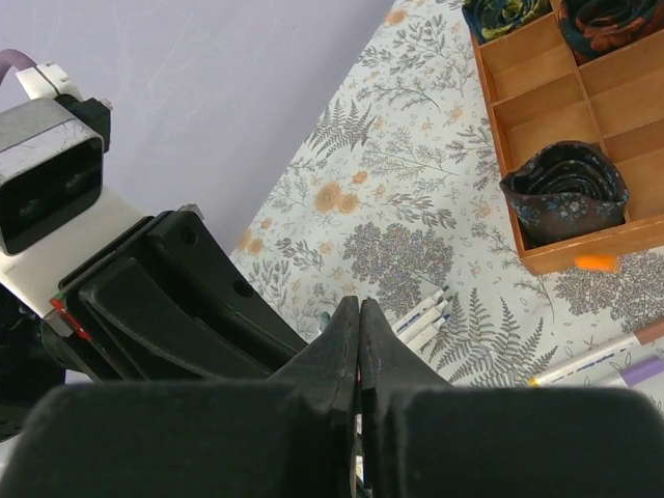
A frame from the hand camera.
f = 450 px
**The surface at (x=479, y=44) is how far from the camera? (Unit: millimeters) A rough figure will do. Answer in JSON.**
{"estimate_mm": 495}

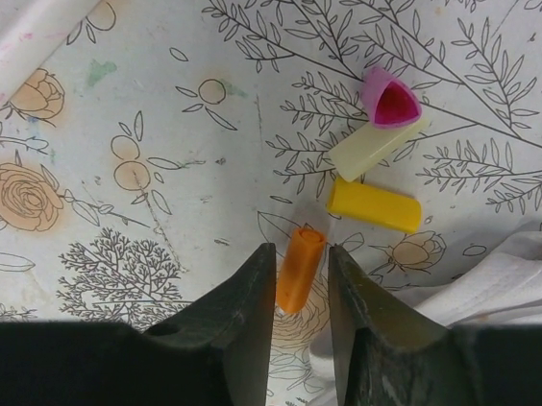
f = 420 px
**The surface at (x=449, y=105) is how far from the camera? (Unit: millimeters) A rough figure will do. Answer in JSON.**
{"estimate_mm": 127}

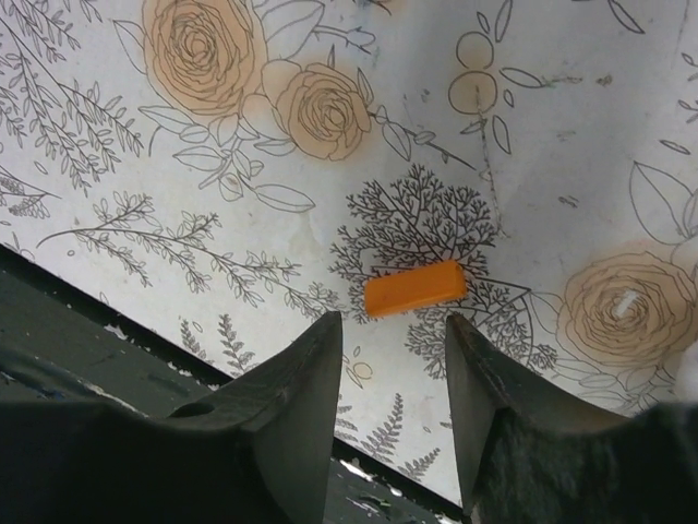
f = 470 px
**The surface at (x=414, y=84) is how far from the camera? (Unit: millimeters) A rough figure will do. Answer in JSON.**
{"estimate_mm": 125}

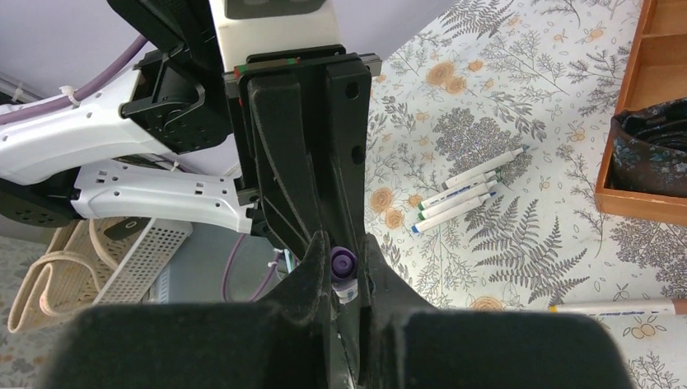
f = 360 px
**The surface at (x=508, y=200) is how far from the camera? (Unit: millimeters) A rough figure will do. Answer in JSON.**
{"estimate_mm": 413}

